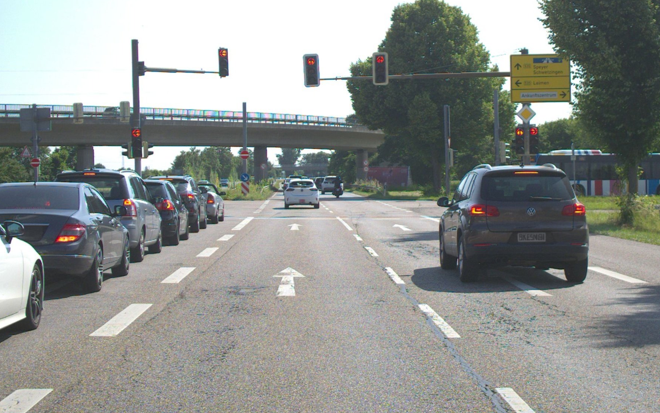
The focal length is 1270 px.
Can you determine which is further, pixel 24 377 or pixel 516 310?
pixel 516 310

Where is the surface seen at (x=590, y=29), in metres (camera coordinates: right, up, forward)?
(8.10, 5.45, 39.57)

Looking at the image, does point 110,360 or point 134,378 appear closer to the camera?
point 134,378

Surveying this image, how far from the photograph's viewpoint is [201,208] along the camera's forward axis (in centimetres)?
3408

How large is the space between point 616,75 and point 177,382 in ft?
100

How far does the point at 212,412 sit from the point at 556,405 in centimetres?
224

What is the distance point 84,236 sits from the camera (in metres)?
16.1

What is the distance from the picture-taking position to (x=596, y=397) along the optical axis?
8718 millimetres

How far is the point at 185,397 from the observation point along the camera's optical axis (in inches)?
345

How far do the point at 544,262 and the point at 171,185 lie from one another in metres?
12.7

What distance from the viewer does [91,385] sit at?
9.16 metres

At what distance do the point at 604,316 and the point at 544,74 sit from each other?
40.1 meters

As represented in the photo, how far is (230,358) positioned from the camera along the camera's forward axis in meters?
10.6

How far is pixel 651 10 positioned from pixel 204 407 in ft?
105

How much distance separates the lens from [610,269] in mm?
20519

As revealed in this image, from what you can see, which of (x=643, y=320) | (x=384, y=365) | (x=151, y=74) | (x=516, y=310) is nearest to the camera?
(x=384, y=365)

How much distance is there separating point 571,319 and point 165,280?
6.72m

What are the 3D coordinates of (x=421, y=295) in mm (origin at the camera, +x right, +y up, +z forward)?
(1167, -1124, 16271)

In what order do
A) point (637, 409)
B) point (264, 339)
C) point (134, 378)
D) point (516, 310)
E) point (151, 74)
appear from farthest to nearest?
point (151, 74), point (516, 310), point (264, 339), point (134, 378), point (637, 409)

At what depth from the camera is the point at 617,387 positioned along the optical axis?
9219 millimetres

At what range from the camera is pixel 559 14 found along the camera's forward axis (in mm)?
40814

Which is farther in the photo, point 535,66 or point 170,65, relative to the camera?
point 535,66

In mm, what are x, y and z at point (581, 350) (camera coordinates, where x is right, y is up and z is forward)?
(2197, -1247, 11161)
